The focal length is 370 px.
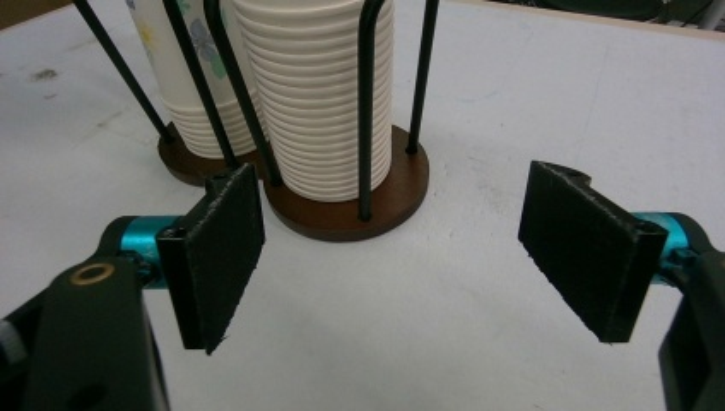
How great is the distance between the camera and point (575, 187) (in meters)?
0.087

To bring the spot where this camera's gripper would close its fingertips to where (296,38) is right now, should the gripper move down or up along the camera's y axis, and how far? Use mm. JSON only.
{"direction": "up", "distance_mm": 73}

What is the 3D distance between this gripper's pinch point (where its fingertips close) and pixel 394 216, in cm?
10.1

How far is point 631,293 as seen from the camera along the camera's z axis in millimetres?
73

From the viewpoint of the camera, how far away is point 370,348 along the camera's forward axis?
173 mm

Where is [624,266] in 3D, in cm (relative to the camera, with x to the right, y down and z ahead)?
(5.1, 1.2, 7.2)

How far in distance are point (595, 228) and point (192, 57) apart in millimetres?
197

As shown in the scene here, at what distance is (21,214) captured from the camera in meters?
0.248

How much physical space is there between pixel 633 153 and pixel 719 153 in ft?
0.172

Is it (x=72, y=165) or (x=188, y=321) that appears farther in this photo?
(x=72, y=165)

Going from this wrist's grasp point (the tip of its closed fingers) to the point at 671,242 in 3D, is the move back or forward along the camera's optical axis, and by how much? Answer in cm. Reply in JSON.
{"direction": "back", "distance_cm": 3.5}

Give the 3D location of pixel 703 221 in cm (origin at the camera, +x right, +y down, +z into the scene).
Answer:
(19.4, 0.9, 20.9)

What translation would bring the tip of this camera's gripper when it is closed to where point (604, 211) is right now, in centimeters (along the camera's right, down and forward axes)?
(4.2, -0.5, -3.5)

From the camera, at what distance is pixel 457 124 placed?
0.285 m

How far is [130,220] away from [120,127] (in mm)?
280

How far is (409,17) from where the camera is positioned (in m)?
0.426

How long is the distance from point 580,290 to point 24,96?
0.482 metres

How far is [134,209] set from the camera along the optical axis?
24.4 cm

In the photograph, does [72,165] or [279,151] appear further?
[72,165]

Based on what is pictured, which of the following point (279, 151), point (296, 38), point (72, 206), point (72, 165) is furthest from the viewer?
point (72, 165)

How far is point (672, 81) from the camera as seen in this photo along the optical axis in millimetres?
305

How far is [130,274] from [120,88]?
0.373 meters

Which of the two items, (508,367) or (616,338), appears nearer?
(616,338)

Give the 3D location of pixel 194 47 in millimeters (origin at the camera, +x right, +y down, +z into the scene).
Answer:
(-92, -87, 203)

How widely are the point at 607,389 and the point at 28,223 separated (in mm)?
340

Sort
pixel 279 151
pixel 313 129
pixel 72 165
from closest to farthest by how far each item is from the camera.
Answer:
1. pixel 313 129
2. pixel 279 151
3. pixel 72 165

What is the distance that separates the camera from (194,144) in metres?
0.251
